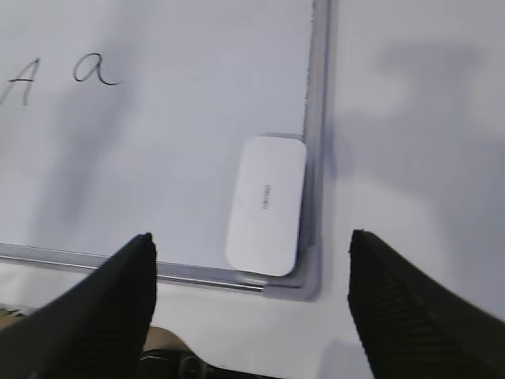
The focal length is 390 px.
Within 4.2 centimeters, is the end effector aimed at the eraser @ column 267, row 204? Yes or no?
No.
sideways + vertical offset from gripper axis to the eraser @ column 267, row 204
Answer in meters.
0.018 meters right / 0.089 meters down.
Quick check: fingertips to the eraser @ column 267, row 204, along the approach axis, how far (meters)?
0.195 meters.
